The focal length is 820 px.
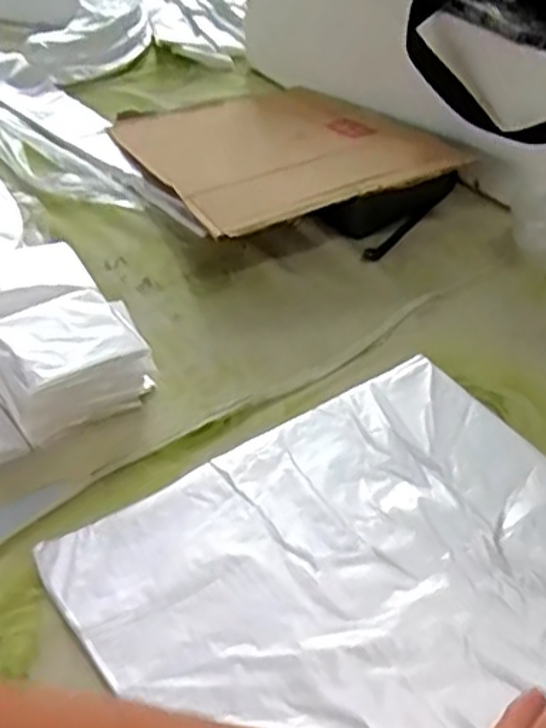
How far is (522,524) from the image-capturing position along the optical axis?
490 mm

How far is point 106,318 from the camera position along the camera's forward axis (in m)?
0.56

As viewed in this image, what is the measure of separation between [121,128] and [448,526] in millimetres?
607

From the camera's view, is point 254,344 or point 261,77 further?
point 261,77

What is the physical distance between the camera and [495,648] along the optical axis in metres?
0.43

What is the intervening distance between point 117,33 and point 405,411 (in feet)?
2.31

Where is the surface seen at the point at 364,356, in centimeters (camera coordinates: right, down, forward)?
(7.0, -0.5, 61.8)

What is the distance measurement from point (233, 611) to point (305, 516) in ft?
0.25

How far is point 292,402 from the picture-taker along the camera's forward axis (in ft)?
1.92

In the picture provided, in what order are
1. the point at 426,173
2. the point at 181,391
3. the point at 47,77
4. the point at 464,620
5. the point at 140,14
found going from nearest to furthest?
the point at 464,620 < the point at 181,391 < the point at 426,173 < the point at 47,77 < the point at 140,14

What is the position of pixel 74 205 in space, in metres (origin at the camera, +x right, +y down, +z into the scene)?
(-0.183, -0.146, 0.798)

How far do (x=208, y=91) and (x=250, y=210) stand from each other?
1.173 ft

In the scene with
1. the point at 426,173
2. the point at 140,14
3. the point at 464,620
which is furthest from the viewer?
the point at 140,14

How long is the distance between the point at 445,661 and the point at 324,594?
0.08 meters

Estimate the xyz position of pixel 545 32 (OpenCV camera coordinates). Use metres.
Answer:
(0.227, -0.276, 0.684)

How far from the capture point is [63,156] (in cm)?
87.2

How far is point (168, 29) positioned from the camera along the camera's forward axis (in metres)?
1.11

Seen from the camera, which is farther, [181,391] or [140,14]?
[140,14]

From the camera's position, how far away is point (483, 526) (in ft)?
1.60

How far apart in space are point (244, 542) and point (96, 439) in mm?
130

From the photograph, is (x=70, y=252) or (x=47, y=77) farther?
(x=47, y=77)

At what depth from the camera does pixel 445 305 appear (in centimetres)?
66.4

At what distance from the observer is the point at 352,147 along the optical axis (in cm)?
77.7
